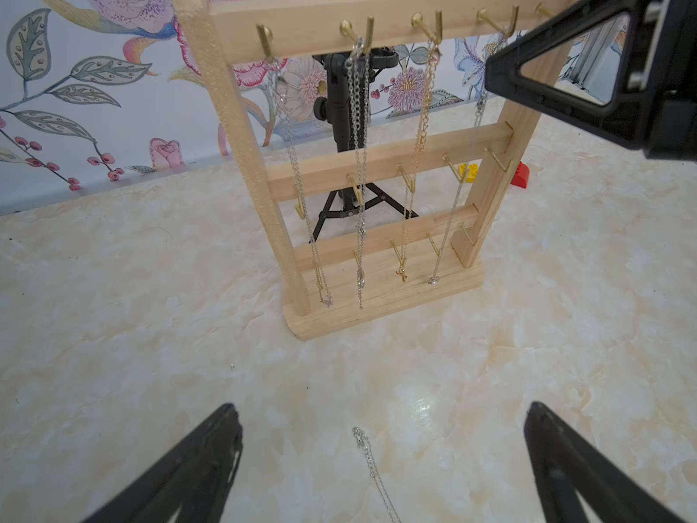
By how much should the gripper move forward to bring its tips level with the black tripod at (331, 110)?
Looks like 261 mm.
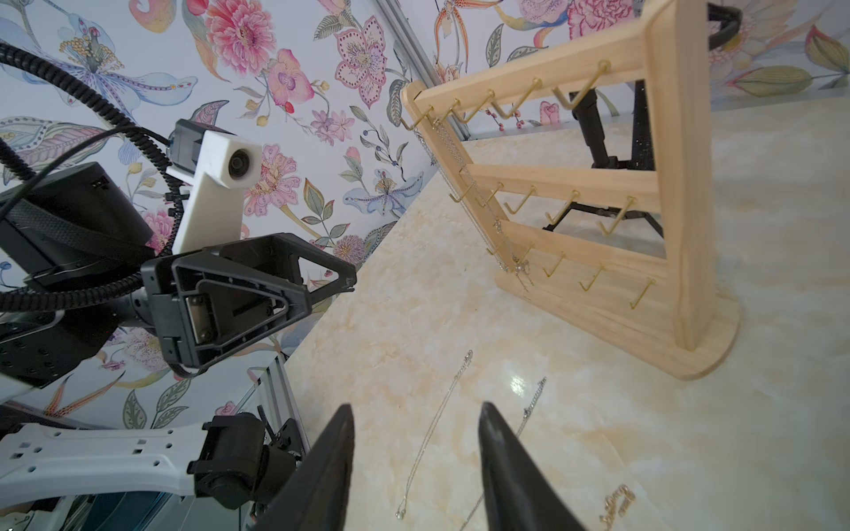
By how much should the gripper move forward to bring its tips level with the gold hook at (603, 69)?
Looks like 106 mm.
